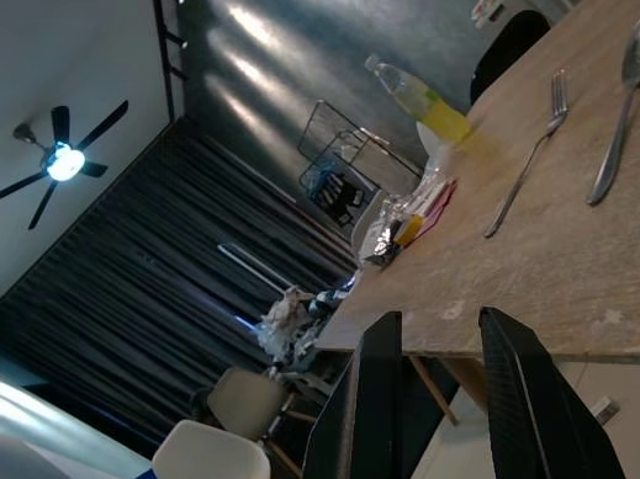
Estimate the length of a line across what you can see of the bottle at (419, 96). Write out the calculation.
Real span ≈ 5.6 cm
Edge pixels: (406, 111), (427, 87)
Span in pixels = sqrt((427 - 406)^2 + (111 - 87)^2) = 32 px
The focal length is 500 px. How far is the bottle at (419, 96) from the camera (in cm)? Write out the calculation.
Depth = focal length * real span / span in pixels = 500 * 5.6 / 32 = 87.5 cm
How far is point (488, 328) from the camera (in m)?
0.099
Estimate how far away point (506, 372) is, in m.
0.083
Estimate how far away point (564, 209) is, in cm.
35.4
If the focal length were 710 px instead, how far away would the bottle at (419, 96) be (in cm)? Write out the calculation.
Depth = focal length * real span / span in pixels = 710 * 5.6 / 32 = 124.2 cm
